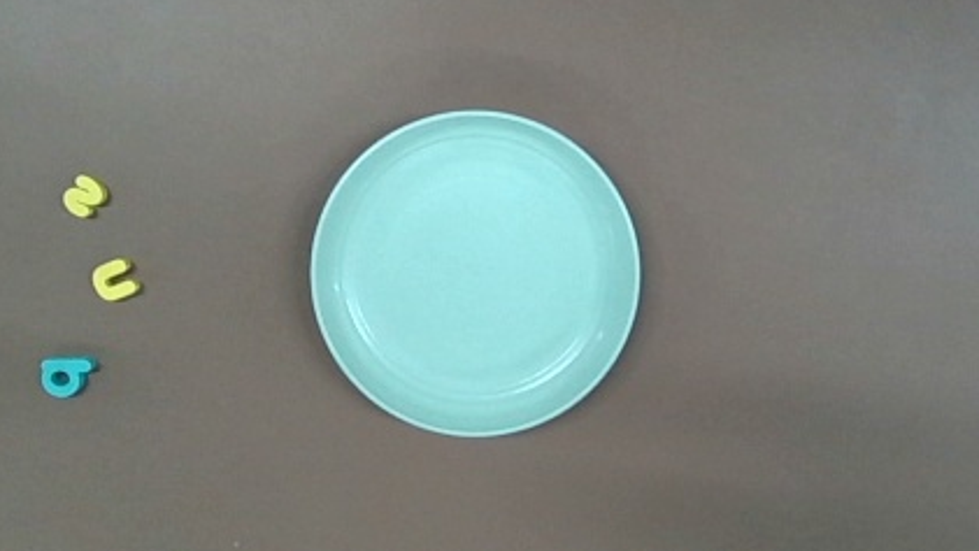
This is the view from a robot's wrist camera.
1. teleop here, will the green plate located at column 473, row 277 fit between the pads at 43 cm open? Answer yes or no.
Yes
